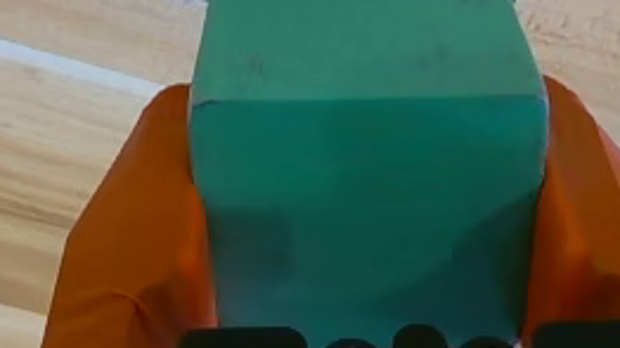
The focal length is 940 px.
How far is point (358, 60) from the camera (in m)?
0.114
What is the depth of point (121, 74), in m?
0.242
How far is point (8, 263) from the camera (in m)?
0.275
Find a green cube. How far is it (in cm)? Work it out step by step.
Location: (365, 98)
Edge pixels: (193, 151), (545, 141)
Apparent size = √((545 − 193)² + (151 − 141)²) = 352 px
True size ≈ 4.2 cm
Depth = focal length × true size / apparent size = 940 × 4.2 / 352 = 11.2 cm
